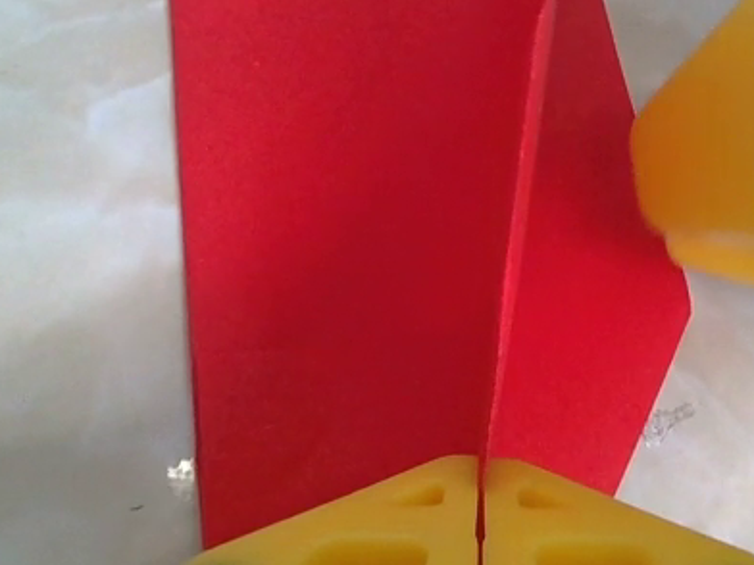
the red paper at (368, 62) distance from fingertips - 79 millimetres
